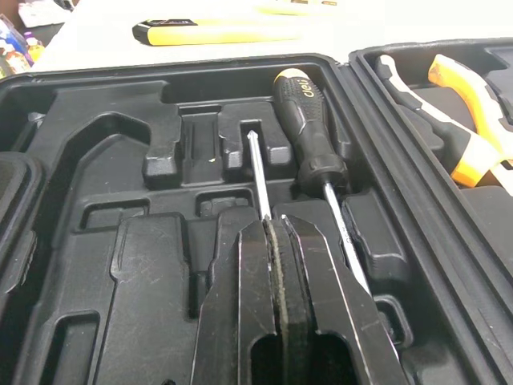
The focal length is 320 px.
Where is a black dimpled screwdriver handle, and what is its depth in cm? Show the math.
Position in the image: (300, 106)
Endpoints: (287, 137), (325, 125)
Apparent size = √((325 − 287)² + (137 − 125)²) = 40 px
True size ≈ 1.9 cm
Distance = focal length × true size / apparent size = 320 × 1.9 / 40 = 15.2 cm
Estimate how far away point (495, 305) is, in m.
0.092
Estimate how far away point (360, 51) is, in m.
0.190
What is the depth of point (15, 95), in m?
0.177
